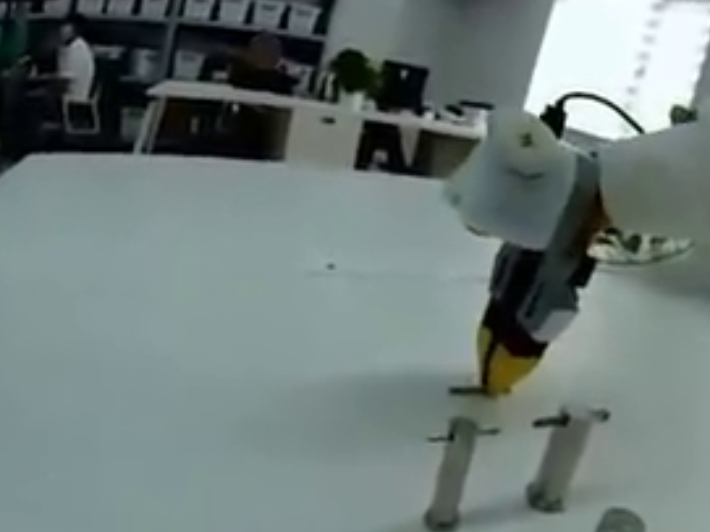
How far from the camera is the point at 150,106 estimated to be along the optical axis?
2962 millimetres

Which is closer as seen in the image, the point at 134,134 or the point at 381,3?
the point at 134,134

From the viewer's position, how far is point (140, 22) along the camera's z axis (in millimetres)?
4616

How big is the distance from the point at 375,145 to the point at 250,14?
1.99 m

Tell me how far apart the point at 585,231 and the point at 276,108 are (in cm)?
320.5

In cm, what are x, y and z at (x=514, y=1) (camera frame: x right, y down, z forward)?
(132.7, -253.1, 468.1)

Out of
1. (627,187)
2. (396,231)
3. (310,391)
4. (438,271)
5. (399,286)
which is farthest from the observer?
(396,231)

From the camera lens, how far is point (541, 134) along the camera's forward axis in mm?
287

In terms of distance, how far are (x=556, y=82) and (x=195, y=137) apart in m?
3.17

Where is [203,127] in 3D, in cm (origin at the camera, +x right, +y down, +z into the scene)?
(-145.6, -128.2, 494.6)

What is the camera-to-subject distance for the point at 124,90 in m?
4.74

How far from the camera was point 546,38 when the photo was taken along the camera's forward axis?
4220 millimetres

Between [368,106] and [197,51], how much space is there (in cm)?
223.8

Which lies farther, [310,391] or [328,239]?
[328,239]

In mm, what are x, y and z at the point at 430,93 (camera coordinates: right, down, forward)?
(731, -1854, 5740)

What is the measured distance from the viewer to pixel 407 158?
4.38m

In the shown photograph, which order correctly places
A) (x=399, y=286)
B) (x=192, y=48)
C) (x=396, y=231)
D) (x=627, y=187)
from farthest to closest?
(x=192, y=48)
(x=396, y=231)
(x=399, y=286)
(x=627, y=187)

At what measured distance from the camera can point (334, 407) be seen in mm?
354

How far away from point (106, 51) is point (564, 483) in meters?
5.46

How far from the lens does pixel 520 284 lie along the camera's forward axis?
1.229 ft

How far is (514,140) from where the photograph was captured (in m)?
0.28

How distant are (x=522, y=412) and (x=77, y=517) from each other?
0.30 metres

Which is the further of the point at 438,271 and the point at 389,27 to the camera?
the point at 389,27
